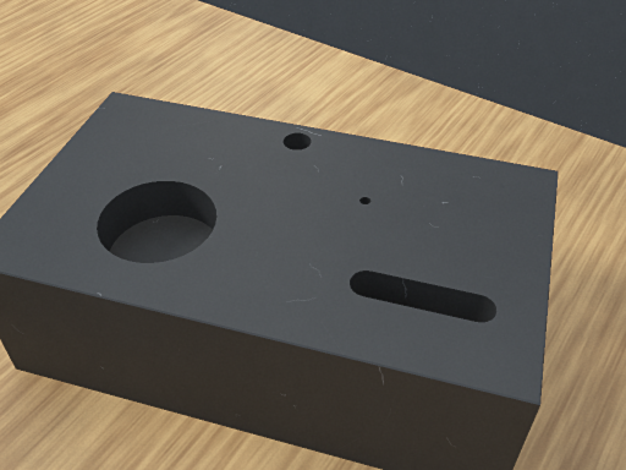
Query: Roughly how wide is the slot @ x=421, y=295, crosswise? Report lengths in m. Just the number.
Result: 0.012
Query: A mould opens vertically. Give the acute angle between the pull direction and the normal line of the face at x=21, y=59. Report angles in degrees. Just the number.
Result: 0
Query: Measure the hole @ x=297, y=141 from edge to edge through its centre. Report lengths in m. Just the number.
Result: 0.012
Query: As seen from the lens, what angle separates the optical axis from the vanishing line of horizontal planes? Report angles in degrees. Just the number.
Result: 45
